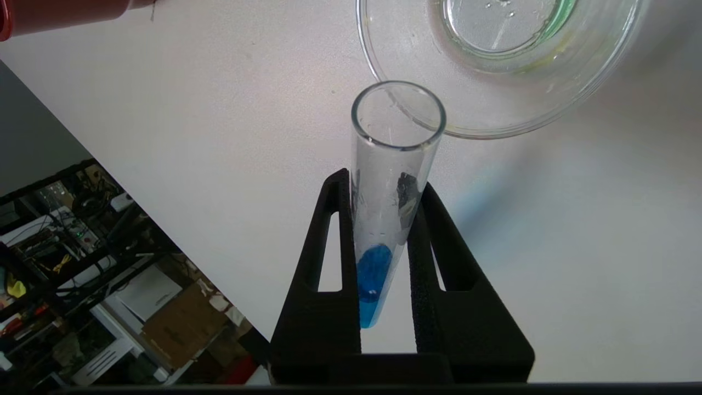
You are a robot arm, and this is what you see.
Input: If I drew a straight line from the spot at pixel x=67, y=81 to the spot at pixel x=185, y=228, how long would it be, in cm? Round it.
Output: 20 centimetres.
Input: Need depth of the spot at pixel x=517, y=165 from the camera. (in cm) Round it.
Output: 17 centimetres.
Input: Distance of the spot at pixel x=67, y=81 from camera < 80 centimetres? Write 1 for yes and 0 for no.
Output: 1
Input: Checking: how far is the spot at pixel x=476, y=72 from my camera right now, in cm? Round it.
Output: 16 centimetres.
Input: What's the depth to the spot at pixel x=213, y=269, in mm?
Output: 419 millimetres.
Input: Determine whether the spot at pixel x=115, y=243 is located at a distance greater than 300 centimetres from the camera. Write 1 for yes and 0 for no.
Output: 0
